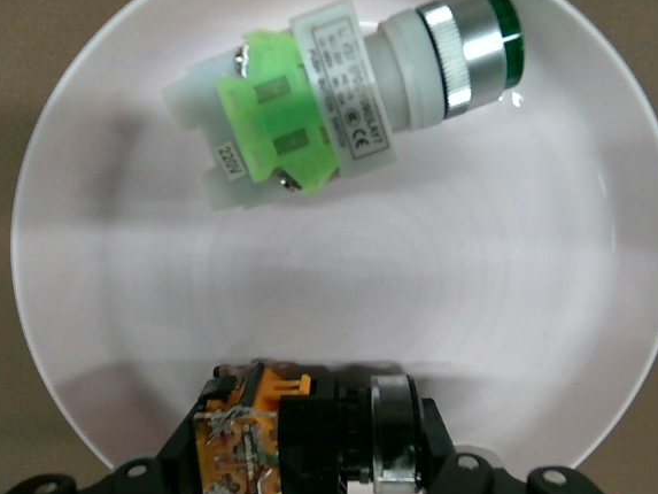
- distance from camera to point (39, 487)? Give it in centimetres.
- Approximately 10.2 cm.
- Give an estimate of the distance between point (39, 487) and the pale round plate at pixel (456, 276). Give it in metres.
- Approximately 0.122 m.
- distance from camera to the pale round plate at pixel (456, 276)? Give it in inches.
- Approximately 5.5 in.
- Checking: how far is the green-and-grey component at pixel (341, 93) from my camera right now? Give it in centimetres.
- Approximately 9.7 cm.
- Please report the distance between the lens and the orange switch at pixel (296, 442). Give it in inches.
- Approximately 4.9 in.
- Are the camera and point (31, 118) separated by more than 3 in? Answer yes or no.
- Yes.
